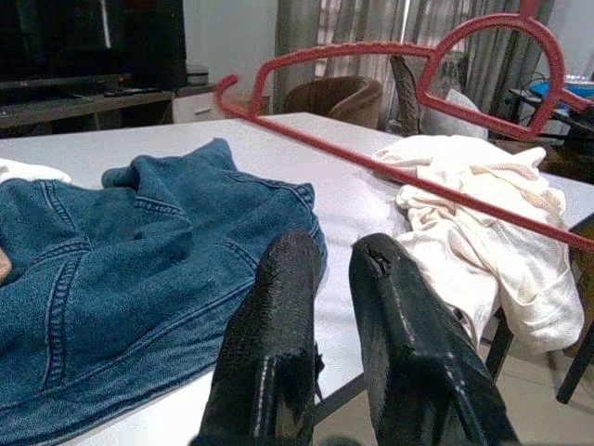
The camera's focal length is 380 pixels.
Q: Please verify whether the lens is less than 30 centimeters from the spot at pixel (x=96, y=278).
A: yes
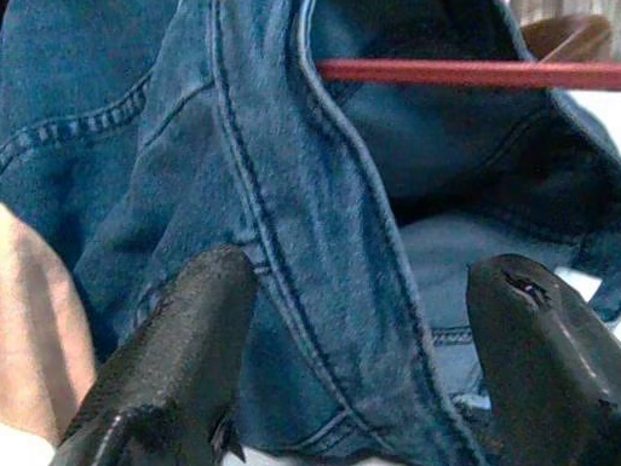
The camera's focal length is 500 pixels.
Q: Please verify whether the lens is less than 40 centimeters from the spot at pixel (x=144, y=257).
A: yes
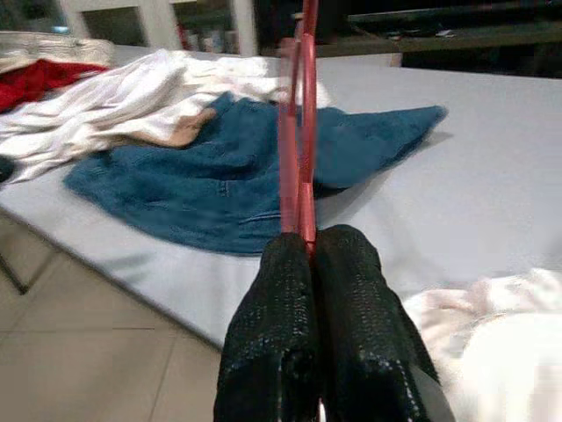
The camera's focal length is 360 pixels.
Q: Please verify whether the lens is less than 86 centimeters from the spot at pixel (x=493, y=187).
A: yes
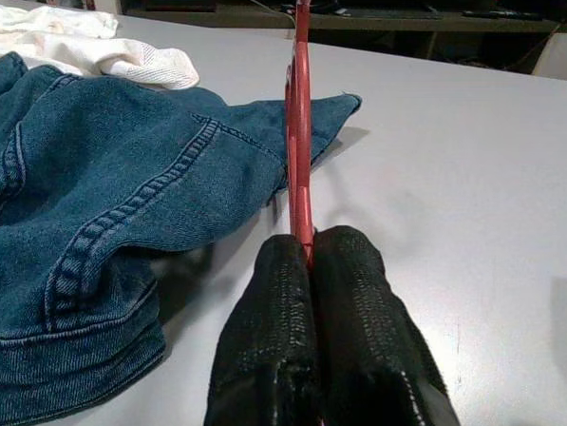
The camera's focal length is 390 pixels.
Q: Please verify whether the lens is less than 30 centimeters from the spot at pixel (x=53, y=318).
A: yes
